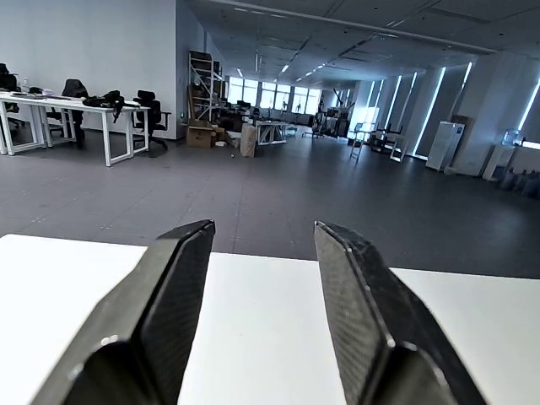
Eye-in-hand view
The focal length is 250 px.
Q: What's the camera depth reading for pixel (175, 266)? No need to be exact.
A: 65mm
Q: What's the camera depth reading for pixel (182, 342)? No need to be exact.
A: 70mm
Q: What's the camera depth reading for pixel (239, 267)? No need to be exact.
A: 445mm
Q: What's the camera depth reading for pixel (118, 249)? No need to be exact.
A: 449mm
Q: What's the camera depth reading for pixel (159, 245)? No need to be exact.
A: 73mm
